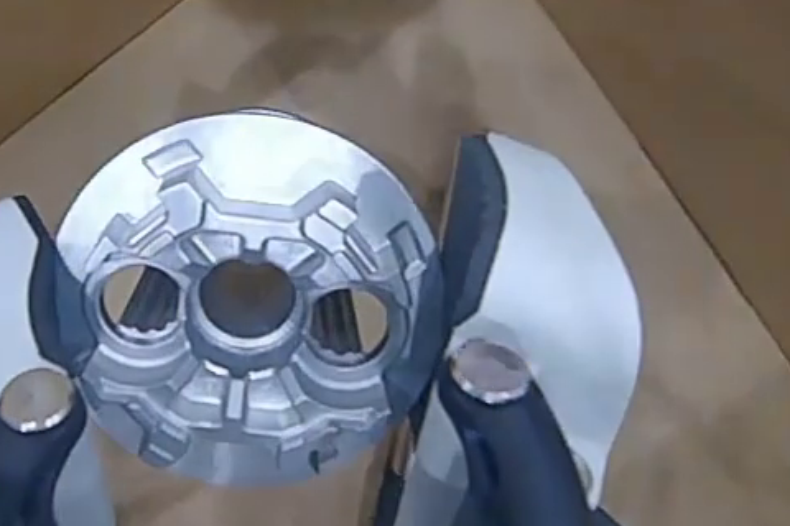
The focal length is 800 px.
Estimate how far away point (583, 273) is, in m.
0.097
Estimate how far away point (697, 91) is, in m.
0.177
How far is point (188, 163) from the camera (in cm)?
11.6
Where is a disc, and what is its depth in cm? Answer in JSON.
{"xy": [242, 318], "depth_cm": 11.6}
